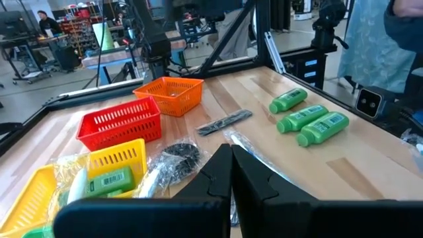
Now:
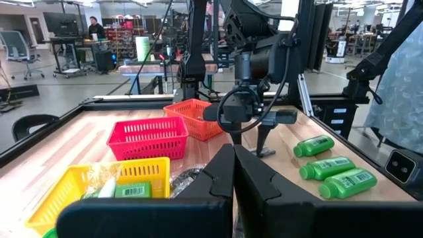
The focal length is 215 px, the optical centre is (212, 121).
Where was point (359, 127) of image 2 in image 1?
[333, 79]
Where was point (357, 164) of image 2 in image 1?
[330, 109]
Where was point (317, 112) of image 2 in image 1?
[289, 68]
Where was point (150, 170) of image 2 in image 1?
[126, 155]
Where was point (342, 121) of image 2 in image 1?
[315, 72]
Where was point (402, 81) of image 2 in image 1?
[367, 26]
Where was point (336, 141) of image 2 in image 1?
[309, 91]
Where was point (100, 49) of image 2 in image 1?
[59, 46]
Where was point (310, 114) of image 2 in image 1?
[283, 71]
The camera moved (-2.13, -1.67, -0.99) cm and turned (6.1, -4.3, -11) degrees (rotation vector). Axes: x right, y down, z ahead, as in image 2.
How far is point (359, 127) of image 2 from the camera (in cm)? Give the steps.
Match in image 1: (333, 79)
Lens distortion: small
With the camera's turn undone = (333, 79) rotated by (-6.1, 4.3, 11) degrees = (358, 127)
Shift in x = 358 - 359 = -1 px, too small to triangulate
Depth by eye ~ 325.1 cm
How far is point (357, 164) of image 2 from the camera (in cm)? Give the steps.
Match in image 1: (330, 109)
Lens distortion: small
With the camera's turn undone = (330, 109) rotated by (-6.1, 4.3, 11) degrees = (350, 157)
Shift in x = 350 - 357 = -7 px, too small to triangulate
Depth by eye ~ 45.4 cm
